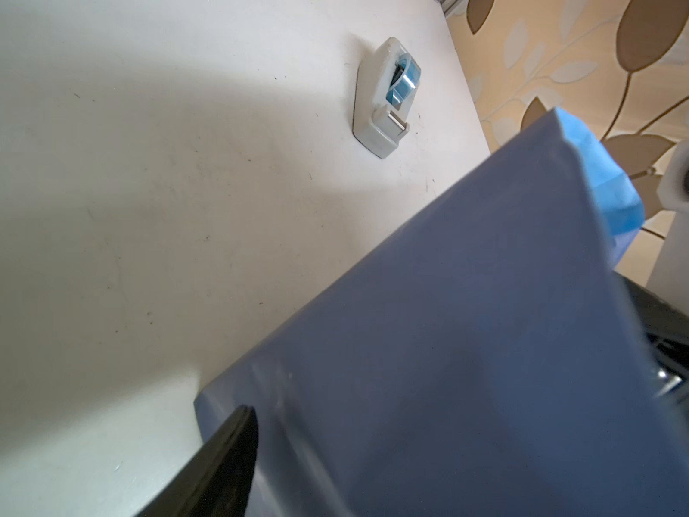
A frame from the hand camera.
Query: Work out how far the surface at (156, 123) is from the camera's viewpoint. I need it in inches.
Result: About 7.5in
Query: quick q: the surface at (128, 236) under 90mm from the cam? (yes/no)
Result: No
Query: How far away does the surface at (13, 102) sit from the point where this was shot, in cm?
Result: About 15.1cm
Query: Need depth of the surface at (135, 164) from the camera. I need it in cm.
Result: About 17.8cm
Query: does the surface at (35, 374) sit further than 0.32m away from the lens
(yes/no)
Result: No
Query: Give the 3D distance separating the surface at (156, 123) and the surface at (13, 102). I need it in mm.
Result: About 61mm
